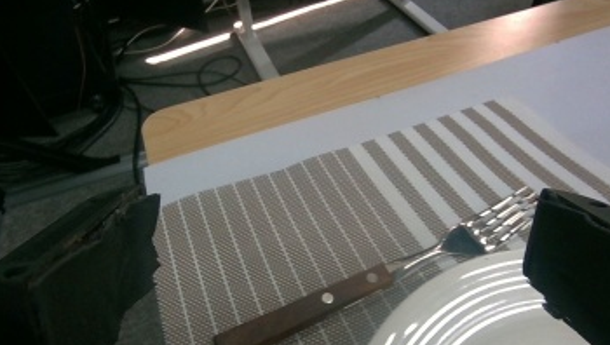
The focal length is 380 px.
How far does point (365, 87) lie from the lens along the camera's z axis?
14.45 inches

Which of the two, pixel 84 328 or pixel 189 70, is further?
pixel 189 70

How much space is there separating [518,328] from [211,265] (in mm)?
161

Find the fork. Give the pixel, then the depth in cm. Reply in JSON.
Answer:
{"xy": [386, 279], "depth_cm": 20.2}

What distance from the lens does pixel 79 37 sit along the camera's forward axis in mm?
1120

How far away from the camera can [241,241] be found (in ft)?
0.760

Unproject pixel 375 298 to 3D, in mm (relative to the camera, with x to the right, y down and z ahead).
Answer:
(38, 69, 203)

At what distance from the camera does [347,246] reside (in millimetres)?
226

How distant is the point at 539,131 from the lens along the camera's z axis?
287 millimetres

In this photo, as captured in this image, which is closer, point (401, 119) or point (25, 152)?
point (401, 119)

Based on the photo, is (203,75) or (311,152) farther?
(203,75)

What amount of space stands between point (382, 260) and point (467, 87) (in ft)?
0.628

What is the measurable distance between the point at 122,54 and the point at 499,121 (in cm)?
166.1

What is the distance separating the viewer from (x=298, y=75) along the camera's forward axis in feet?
1.275

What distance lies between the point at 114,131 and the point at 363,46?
3.322ft

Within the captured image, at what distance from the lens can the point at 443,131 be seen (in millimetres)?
291

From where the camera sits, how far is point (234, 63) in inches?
60.22

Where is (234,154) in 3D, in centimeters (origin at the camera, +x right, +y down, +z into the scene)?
(-5.3, -1.4, 28.5)
